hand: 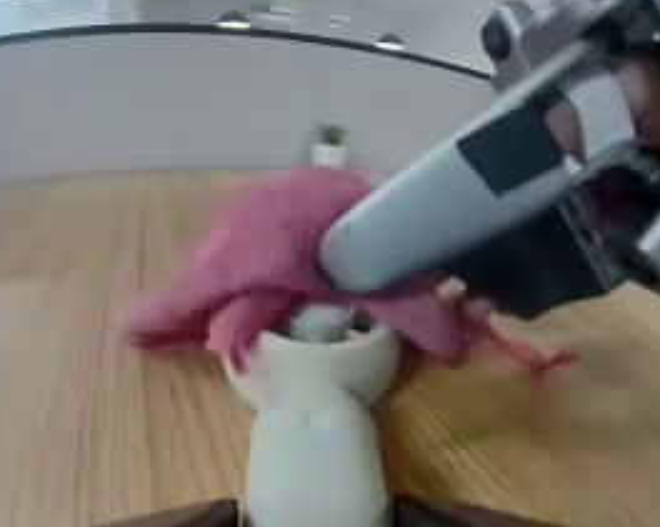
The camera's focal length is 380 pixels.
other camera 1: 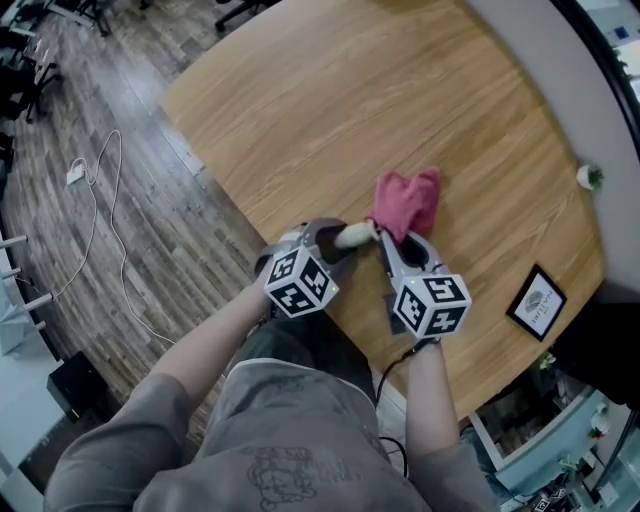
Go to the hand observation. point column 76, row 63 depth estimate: 53.2 cm
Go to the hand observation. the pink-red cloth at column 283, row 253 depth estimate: 12.0 cm
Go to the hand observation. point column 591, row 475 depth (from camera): 12.3 cm
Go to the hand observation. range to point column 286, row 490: 8.8 cm
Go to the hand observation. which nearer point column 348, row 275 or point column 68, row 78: Point column 348, row 275
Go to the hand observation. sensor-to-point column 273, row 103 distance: 68.4 cm
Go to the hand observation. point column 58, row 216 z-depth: 37.9 cm
